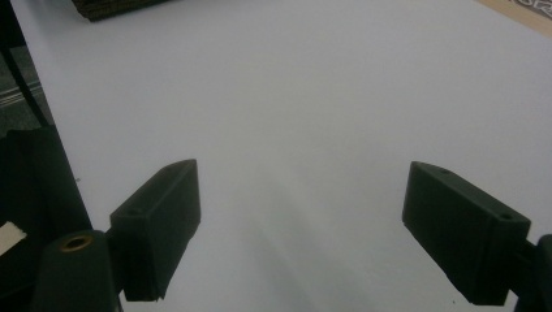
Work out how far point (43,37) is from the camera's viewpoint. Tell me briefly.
Point (43,37) is at a depth of 29.8 cm.
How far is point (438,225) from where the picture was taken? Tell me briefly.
From the viewpoint of this photo, point (438,225) is 8.4 cm away.
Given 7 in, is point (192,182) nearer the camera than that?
yes
